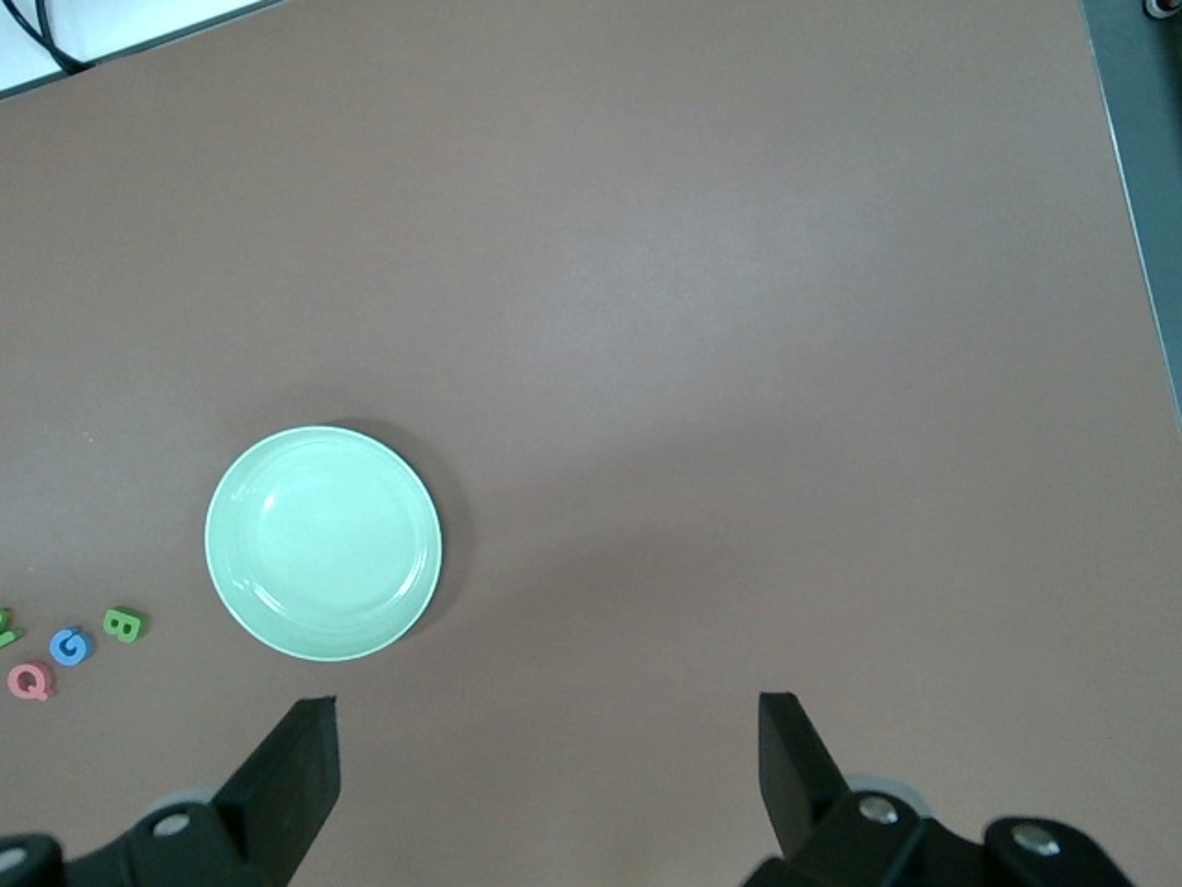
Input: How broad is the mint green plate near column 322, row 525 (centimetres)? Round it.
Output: I'd estimate 20cm.
